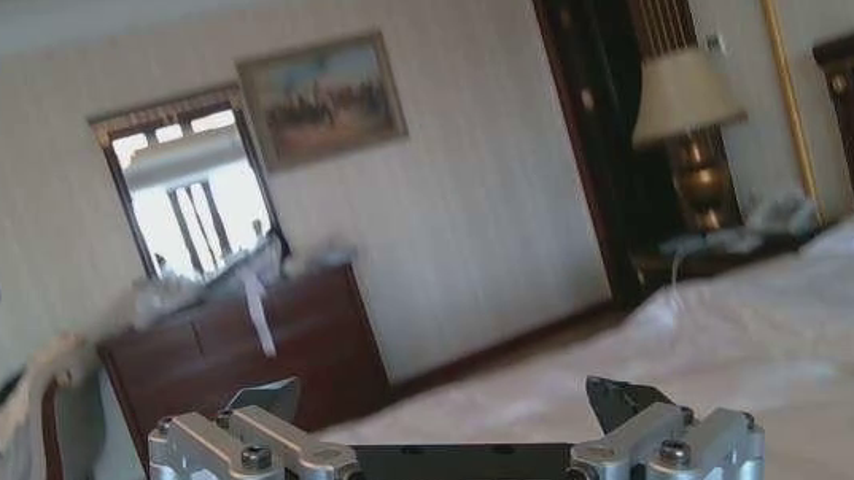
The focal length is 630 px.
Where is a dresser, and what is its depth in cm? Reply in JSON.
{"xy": [242, 352], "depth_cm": 286.1}
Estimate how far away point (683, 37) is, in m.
2.70
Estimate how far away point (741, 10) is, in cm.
239.2
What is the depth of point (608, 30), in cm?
359.5
